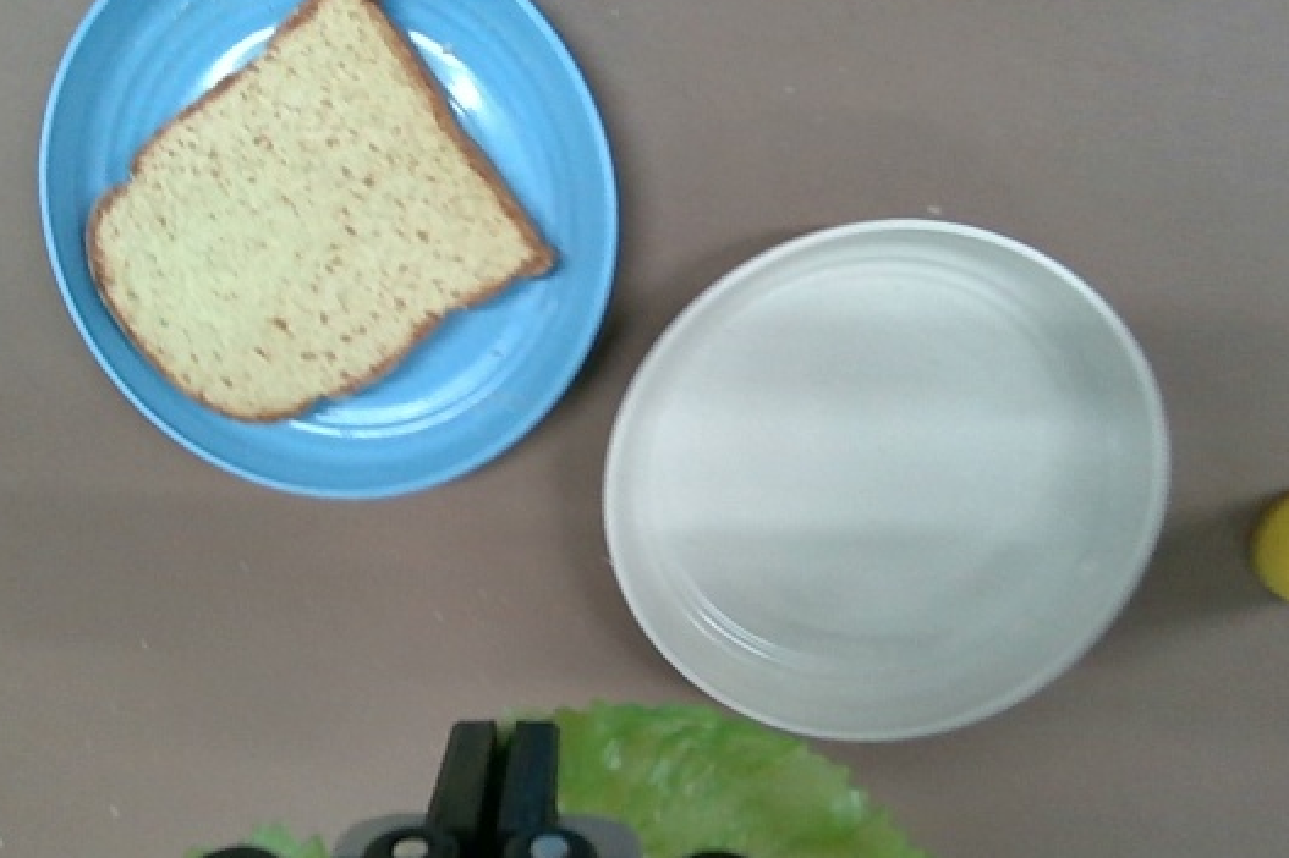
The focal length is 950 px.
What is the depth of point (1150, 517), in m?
0.335
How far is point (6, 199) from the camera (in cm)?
35.3
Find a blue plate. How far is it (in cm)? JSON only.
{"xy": [192, 11], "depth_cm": 31.9}
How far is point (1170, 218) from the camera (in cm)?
33.1
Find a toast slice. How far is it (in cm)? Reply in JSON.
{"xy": [311, 213], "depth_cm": 32.5}
